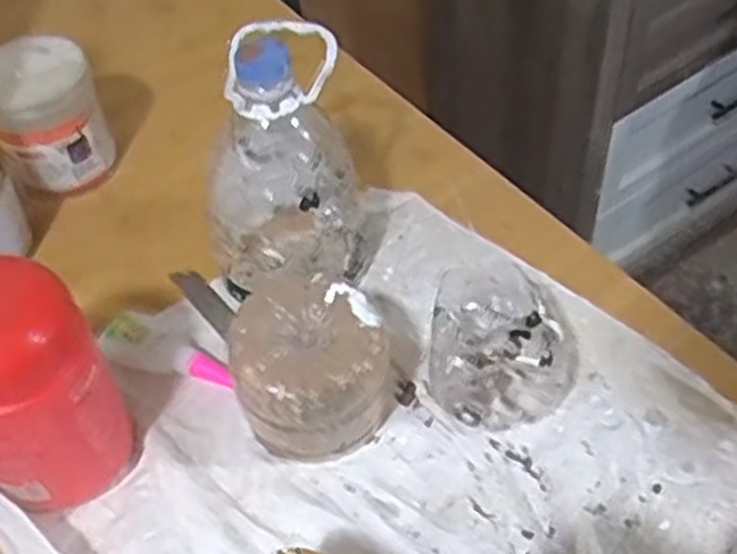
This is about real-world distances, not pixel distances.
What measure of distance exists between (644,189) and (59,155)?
3.473 feet

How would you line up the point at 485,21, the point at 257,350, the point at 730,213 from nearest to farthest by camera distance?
the point at 257,350 → the point at 485,21 → the point at 730,213

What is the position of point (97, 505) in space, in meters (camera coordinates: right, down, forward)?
(-0.152, 0.128, 0.486)

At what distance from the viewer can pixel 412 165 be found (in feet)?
2.165

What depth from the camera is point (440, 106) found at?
59.98 inches

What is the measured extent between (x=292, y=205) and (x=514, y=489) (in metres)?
0.206

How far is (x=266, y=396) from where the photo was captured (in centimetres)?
45.0

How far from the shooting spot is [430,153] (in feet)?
2.193

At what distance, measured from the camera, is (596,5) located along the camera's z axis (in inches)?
44.46

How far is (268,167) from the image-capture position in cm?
50.7

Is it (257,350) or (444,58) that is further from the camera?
(444,58)

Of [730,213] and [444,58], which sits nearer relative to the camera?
[444,58]

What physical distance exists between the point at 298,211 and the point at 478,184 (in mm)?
178

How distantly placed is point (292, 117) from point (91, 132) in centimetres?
20.8

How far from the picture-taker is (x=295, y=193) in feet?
1.685

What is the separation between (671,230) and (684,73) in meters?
0.353

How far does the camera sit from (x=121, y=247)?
0.611 metres

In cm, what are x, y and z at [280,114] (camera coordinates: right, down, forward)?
(-5.0, -9.2, 49.8)

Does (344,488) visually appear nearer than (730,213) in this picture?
Yes

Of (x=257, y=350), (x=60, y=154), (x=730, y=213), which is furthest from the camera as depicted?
(x=730, y=213)

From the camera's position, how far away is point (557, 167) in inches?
53.34

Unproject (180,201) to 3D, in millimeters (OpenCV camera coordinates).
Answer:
(-139, -56, 647)

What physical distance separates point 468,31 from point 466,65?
62 millimetres
